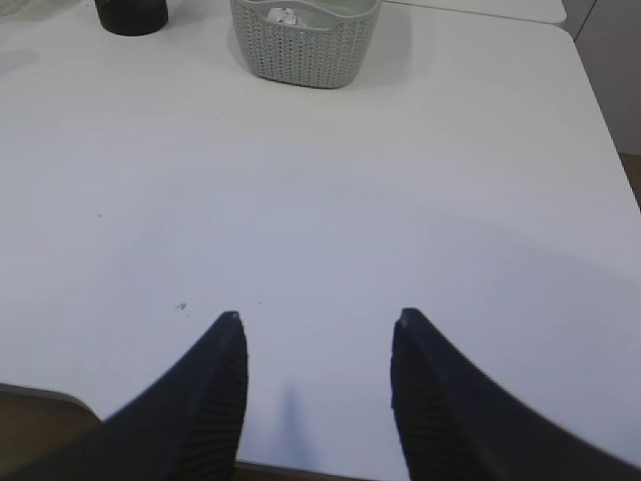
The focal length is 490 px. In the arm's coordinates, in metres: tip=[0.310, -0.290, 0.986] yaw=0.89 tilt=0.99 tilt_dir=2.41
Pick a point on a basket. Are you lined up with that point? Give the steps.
Basket: pixel (318, 52)
Where the gripper would land if it went straight down: (282, 452)
Gap right in the image ≈ 0.027 m
Gap up in the image ≈ 0.364 m
Image right, in the arm's axes = (cos(yaw), sin(yaw)) = (cos(0.89), sin(0.89)) = (0.629, 0.777)
Image up, in the arm's axes = (-sin(yaw), cos(yaw)) = (-0.777, 0.629)
Move = gap right * image right + gap up * image up = 0.027 * (0.629, 0.777) + 0.364 * (-0.777, 0.629) = (-0.266, 0.250) m
Target = tip + move = (0.310, -0.290) + (-0.266, 0.250) = (0.044, -0.040) m
Distance to move = sqrt((-0.266)^2 + 0.250^2) = 0.365 m
Lined up (within 0.02 m)? 0.365 >= 0.02, so no
